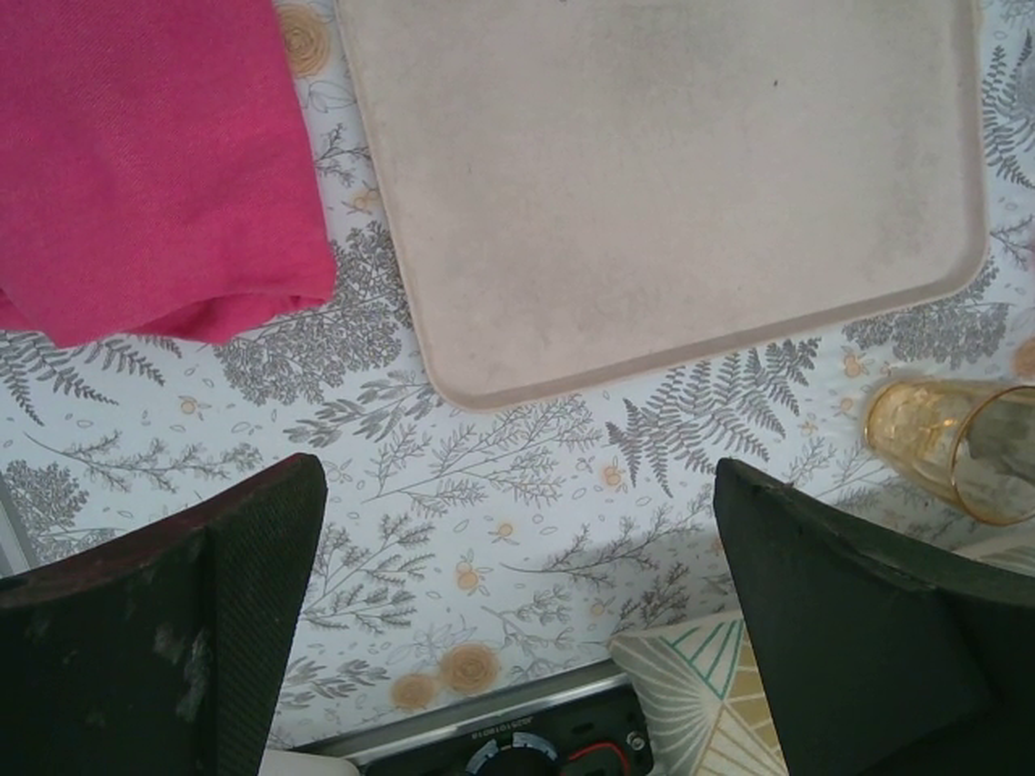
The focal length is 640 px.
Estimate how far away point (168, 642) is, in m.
0.084
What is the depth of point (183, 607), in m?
0.087
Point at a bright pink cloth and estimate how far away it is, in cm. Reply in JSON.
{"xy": [164, 214], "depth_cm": 31.0}
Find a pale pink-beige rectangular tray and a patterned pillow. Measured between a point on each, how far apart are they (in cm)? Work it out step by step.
Pale pink-beige rectangular tray: at (631, 186), depth ≈ 38.7 cm
Patterned pillow: at (691, 670), depth ≈ 35.7 cm
Gap across the image ≈ 28.5 cm
Depth gap = 38.7 - 35.7 = 3.0 cm
Total distance = √(gap across the image² + depth gap²) = √(28.5² + 3.0²) = 28.7 cm
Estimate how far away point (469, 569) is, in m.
0.421
